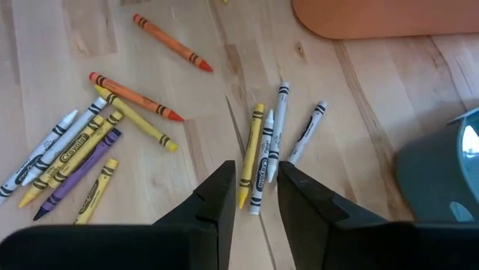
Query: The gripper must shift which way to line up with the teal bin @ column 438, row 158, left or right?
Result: right
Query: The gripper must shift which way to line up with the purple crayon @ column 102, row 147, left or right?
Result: left
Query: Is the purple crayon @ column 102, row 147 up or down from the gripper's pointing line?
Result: down
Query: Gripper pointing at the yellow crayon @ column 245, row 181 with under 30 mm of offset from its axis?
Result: No
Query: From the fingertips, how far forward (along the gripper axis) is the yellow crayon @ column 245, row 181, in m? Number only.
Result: 0.081
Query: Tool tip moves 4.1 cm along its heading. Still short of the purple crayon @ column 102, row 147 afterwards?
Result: Yes
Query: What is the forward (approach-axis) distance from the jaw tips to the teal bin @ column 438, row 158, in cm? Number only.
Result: 5.1
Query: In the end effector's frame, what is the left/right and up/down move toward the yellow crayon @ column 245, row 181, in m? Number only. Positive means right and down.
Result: (-0.005, 0.053)
